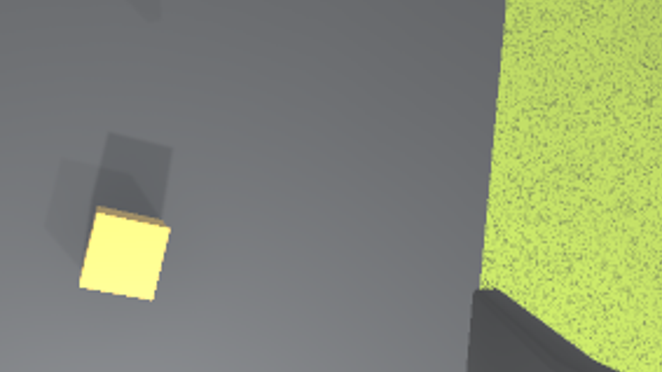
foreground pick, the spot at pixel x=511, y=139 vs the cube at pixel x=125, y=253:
The cube at pixel x=125, y=253.
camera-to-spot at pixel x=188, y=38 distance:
22 cm.
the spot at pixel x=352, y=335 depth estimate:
27 cm.
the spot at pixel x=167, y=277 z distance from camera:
23 cm.
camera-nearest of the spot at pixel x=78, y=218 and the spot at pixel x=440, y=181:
The spot at pixel x=78, y=218.
